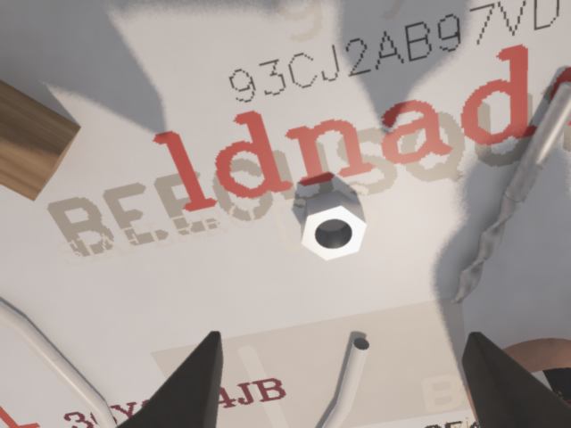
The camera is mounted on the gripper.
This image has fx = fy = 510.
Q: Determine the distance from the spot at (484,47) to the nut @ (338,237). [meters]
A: 0.074
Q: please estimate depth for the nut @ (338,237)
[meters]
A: 0.176
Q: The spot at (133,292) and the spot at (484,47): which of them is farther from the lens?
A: spot at (133,292)
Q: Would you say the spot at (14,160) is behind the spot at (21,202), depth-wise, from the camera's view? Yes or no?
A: No
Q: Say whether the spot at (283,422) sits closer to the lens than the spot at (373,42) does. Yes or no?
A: No
